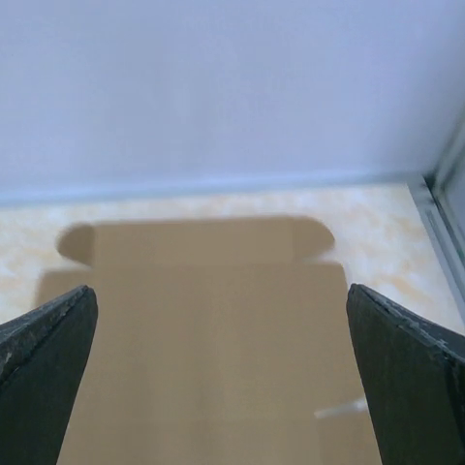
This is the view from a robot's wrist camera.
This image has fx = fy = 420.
Would the hand remain short of the cardboard at (222, 358) following a 9 cm forward move along its axis? Yes or no?
=> Yes
